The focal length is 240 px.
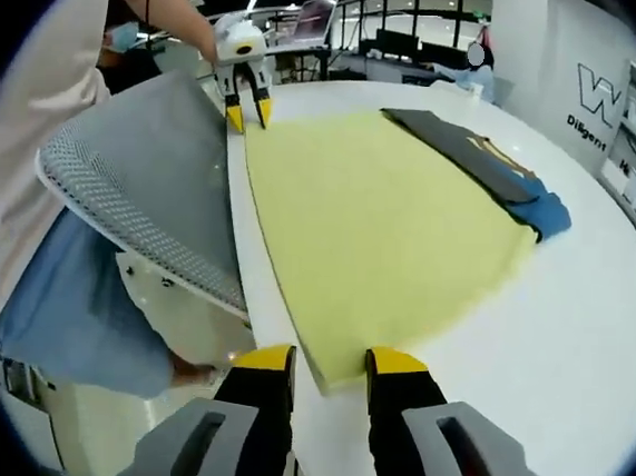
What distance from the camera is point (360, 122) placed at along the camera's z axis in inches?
13.72

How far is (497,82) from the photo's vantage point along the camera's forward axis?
1.422m

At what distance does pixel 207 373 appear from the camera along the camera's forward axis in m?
0.570

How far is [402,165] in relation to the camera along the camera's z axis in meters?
0.255

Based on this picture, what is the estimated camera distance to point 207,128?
30.8cm

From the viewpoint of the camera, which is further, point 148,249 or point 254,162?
point 254,162

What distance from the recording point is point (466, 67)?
170.7 cm

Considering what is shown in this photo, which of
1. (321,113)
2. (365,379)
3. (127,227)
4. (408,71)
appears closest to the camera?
(127,227)

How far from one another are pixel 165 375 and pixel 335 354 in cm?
46.7

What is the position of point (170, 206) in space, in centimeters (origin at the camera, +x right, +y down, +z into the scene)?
(-10.1, -2.2, 13.9)

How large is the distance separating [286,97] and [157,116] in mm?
375

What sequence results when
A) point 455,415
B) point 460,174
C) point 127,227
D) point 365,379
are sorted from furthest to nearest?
point 460,174, point 365,379, point 127,227, point 455,415

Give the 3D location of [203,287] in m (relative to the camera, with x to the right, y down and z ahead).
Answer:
(-0.069, 0.030, 0.129)

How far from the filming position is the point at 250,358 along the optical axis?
93mm

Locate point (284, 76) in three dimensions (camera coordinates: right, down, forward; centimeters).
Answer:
(-71.9, -336.0, 403.6)

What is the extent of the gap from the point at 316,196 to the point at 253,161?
0.341 feet

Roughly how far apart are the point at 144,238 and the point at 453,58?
132.56 inches

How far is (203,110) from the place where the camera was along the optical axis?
325 millimetres

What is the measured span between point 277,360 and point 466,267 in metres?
0.149

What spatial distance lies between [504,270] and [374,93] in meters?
0.559

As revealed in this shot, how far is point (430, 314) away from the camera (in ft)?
0.431

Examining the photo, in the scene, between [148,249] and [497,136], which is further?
[497,136]

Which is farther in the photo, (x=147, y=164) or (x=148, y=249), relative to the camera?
(x=147, y=164)
